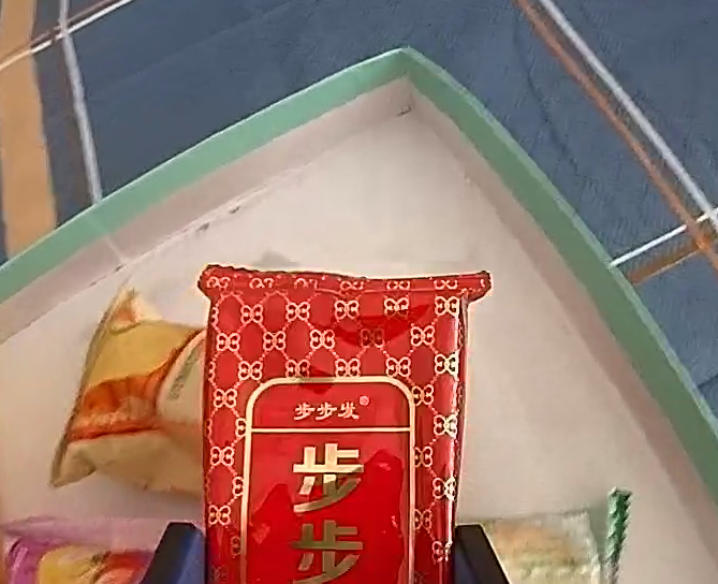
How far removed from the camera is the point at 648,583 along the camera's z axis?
157mm

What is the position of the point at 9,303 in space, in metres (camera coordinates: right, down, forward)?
(-0.125, 0.002, 0.215)

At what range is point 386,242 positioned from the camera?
215 mm

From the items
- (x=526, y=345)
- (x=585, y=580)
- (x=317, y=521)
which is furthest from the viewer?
(x=526, y=345)

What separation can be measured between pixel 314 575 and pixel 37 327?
165mm

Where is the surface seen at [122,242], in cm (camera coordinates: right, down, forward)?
(-8.3, -1.9, 22.2)

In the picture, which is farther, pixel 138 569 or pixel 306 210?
pixel 306 210

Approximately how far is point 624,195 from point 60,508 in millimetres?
215

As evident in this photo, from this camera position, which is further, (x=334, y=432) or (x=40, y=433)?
(x=40, y=433)

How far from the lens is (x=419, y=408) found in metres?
0.118

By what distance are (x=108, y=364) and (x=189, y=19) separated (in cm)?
18.5

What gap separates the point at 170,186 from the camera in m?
0.216

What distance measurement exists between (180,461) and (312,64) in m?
0.166

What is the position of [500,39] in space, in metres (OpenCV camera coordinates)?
(0.057, -0.102, 0.247)

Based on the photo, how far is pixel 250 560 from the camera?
0.110 metres

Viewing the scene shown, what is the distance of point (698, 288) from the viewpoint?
193 mm

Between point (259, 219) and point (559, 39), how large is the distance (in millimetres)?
140

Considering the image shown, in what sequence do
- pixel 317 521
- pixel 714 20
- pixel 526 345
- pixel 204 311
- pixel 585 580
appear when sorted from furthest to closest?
pixel 714 20, pixel 204 311, pixel 526 345, pixel 585 580, pixel 317 521

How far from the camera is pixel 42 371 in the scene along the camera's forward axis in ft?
0.710

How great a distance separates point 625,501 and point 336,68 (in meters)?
0.188

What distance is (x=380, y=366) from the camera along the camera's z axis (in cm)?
12.1

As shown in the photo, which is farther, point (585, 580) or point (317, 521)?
point (585, 580)

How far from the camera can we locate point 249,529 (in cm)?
11.2
